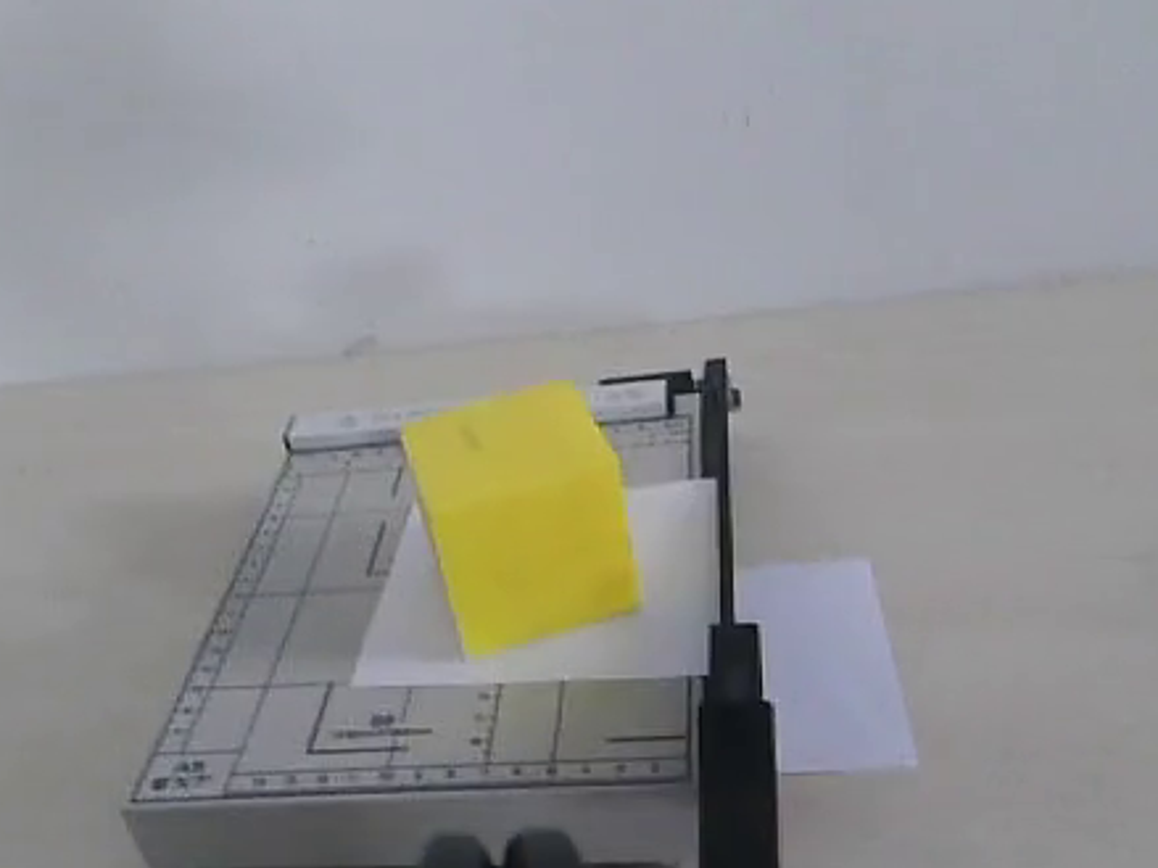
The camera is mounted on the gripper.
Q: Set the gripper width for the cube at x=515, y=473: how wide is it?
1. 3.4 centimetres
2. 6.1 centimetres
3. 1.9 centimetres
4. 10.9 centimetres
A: 2.
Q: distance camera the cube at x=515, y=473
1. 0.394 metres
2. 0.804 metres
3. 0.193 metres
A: 1.
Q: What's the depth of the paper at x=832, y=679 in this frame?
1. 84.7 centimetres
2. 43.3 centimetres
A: 2.
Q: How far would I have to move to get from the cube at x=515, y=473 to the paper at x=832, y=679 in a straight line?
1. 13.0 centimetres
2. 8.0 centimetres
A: 1.
